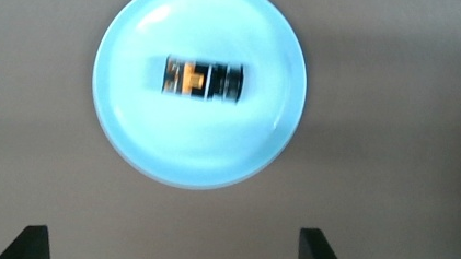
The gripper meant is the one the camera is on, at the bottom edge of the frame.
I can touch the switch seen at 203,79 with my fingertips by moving 12 mm right, 55 mm up and 193 mm forward.
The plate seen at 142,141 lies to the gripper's left.
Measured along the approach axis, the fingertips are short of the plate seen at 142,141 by 228 mm.
